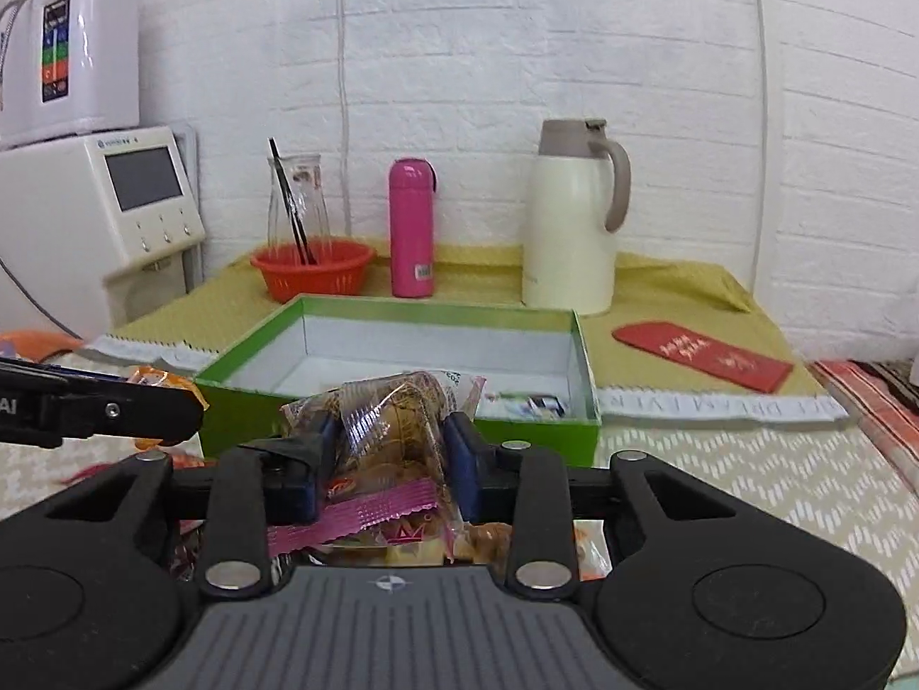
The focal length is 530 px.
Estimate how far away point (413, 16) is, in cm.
74.9
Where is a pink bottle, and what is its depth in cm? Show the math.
Location: (411, 174)
Edge pixels: (390, 228), (433, 228)
Size in pixels = 433 - 390 = 43 px
True size ≈ 6.2 cm
Depth = focal length × true size / size in pixels = 530 × 6.2 / 43 = 76.4 cm
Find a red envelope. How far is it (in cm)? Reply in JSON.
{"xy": [750, 370], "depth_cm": 47.3}
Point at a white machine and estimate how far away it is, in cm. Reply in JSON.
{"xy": [92, 219], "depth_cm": 72.6}
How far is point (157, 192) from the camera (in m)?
0.826
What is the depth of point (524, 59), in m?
0.723
